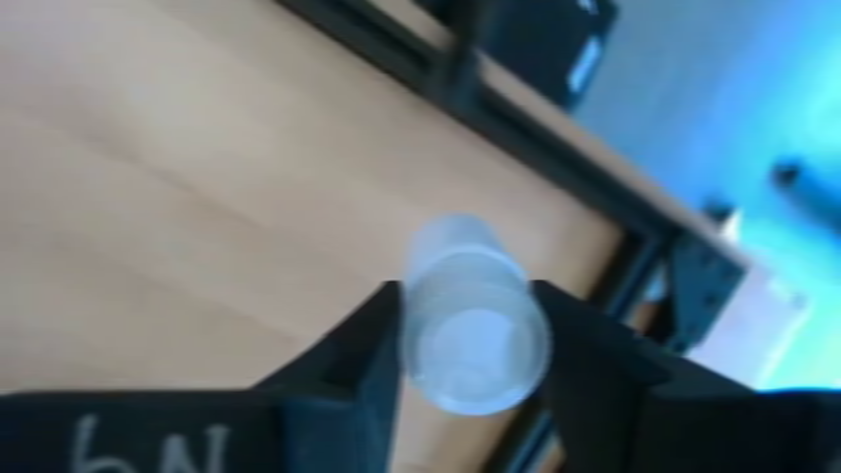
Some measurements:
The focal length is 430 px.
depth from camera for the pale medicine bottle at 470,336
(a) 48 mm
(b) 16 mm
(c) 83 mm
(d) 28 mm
(c)
